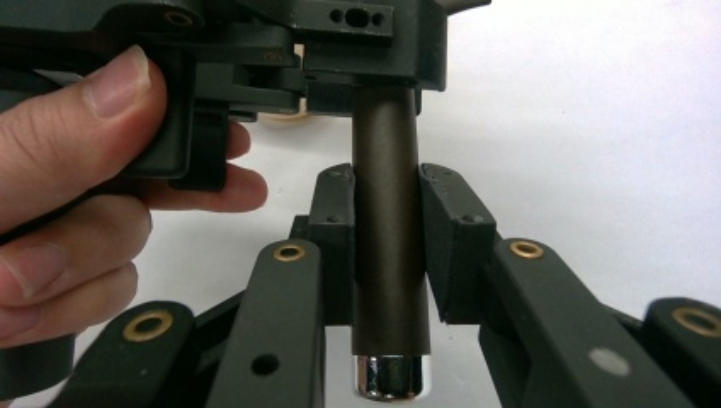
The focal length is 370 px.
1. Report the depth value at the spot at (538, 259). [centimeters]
6.9 cm.
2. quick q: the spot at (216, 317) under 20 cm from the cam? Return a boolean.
True
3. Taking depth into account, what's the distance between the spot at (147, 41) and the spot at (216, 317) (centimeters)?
6.9 cm.
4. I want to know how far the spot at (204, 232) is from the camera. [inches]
9.2 in.
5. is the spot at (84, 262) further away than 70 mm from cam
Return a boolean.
True
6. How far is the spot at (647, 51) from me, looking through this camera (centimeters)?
23.2 cm.
